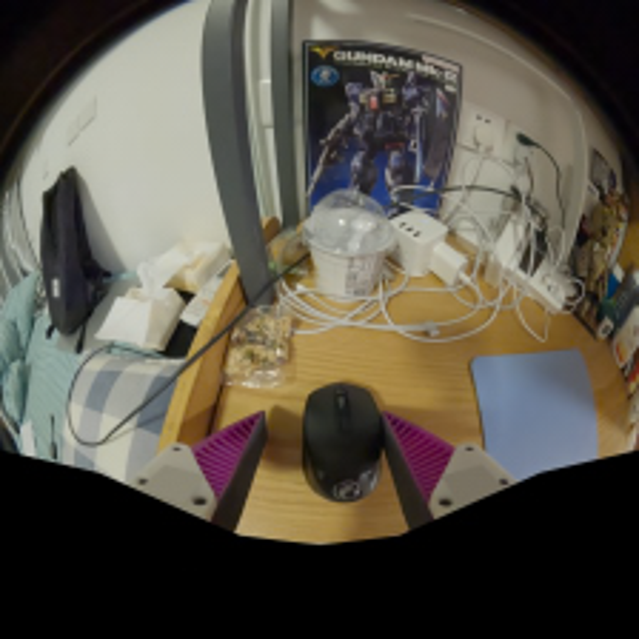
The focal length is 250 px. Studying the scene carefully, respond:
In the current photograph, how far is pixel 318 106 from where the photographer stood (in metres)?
0.212

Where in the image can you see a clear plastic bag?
(263, 349)

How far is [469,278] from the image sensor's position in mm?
275

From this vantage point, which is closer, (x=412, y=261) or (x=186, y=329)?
(x=412, y=261)

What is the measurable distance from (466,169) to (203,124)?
0.449 meters

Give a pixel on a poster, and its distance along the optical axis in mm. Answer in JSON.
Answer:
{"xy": [380, 115], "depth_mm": 212}

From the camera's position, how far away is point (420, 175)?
268 millimetres

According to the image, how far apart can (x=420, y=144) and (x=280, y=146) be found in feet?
0.620

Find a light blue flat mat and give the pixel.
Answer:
[543,409]

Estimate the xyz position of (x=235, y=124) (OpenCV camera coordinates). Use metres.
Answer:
(-0.059, -0.136, 0.126)

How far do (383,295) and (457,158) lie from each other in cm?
27.5

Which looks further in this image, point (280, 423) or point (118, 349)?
point (118, 349)

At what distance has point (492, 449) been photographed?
16.8cm

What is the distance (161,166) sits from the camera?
1.136ft

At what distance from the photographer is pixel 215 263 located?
431mm

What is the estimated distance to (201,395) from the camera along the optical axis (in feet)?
0.621

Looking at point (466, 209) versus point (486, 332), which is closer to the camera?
point (486, 332)

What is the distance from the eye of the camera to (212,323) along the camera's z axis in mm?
219

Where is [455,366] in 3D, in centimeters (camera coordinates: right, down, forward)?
(14.0, 5.0, 23.0)

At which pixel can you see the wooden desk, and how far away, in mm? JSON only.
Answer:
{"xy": [429, 366], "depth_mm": 232}

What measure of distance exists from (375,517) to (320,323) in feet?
0.653

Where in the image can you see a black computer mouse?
(343,437)

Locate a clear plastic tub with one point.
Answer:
(346, 249)
